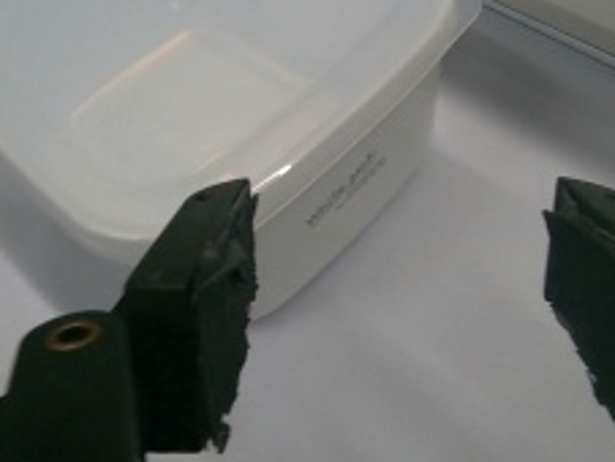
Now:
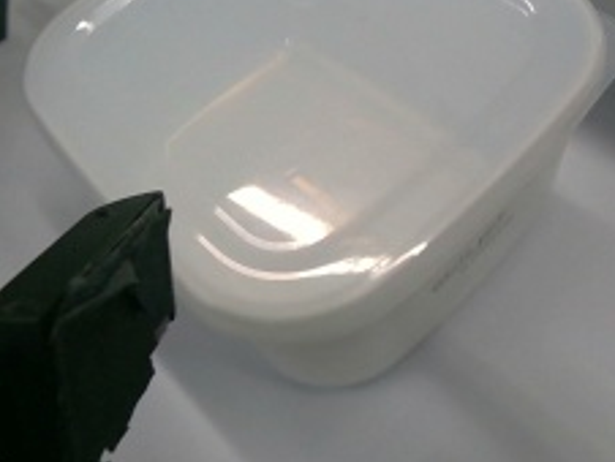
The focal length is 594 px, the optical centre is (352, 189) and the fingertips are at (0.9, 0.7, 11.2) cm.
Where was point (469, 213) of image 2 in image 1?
[327, 142]
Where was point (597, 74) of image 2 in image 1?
[447, 26]
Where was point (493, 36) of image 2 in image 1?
out of view
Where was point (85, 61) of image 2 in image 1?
out of view
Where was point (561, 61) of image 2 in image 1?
[413, 13]
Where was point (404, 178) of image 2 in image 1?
[272, 116]
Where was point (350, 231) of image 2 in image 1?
[221, 164]
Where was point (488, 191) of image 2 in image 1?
[344, 123]
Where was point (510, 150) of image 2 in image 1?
[365, 89]
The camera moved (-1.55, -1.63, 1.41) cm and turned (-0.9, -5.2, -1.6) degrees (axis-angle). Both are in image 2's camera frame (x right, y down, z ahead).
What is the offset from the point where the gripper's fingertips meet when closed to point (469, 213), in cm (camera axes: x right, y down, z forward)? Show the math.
In image 1: (327, 142)
Lens distortion: small
Without the rotation = (327, 142) rotated by (0.9, 5.2, 1.6) degrees = (382, 133)
Parallax in x = 382 - 469 = -87 px
Pixels from centre = 382 - 352 = 30 px
Depth = (focal length · move right - pixels from centre · move ahead) / parallax = (594 · (-1.55) - 30 · 1.41) / (-87) = (-920.7 - 42.3) / (-87) = -963 / (-87) = 11.1 cm
Right of the camera = (x - centre x) · depth / focal length = (469 - 352) · 11.1 / 594 = 2.2 cm
Down from the camera = (y - centre y) · depth / focal length = (213 - 189) · 11.1 / 594 = 0.4 cm
Offset = (right, down, depth) - fingertips = (2.2, 0.4, 11.1) - (0.9, 0.7, 11.2) = (1.3, -0.3, -0.1) cm
Between the fingers? yes
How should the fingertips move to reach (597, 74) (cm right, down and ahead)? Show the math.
In image 1: (447, 26)
Lens distortion: small
Without the rotation = (447, 26) rotated by (0.9, 5.2, 1.6) degrees = (509, 16)
Parallax in x = 509 - 597 = -88 px
Pixels from centre = 509 - 352 = 157 px
Depth = (focal length · move right - pixels from centre · move ahead) / parallax = (594 · (-1.55) - 157 · 1.41) / (-88) = (-920.7 - 221.37) / (-88) = -1142.07 / (-88) = 13.0 cm
Right of the camera = (x - centre x) · depth / focal length = (597 - 352) · 13.0 / 594 = 5.4 cm
Down from the camera = (y - centre y) · depth / focal length = (74 - 189) · 13.0 / 594 = -2.5 cm
Offset = (right, down, depth) - fingertips = (5.4, -2.5, 13.0) - (0.9, 0.7, 11.2) = (4.5, -3.2, 1.8) cm
Between the fingers? no
